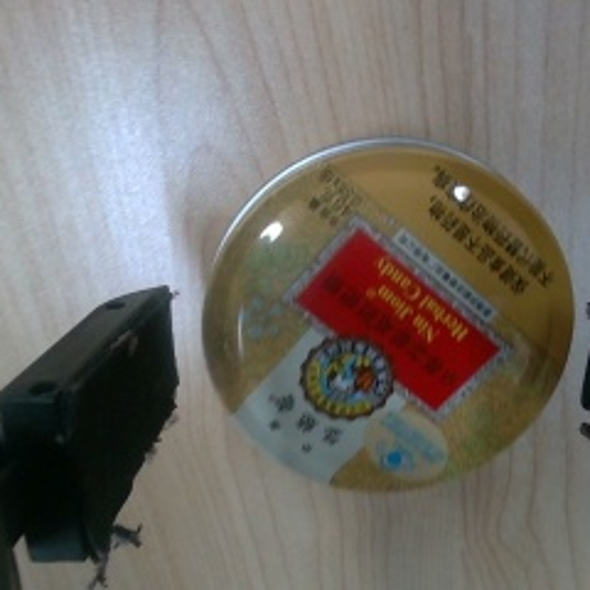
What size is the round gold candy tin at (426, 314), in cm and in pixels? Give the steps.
True size: about 6.1 cm
Endpoints: (205, 314), (571, 314)
Size in pixels = 571 - 205 = 366 px
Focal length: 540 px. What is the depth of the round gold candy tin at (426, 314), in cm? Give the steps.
Depth = focal length * true size / size in pixels = 540 * 6.1 / 366 = 9.0 cm
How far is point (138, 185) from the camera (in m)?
0.111
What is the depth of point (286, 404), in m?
0.093
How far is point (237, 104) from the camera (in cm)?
10.5
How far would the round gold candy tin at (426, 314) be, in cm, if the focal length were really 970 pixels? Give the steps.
Depth = focal length * true size / size in pixels = 970 * 6.1 / 366 = 16.2 cm
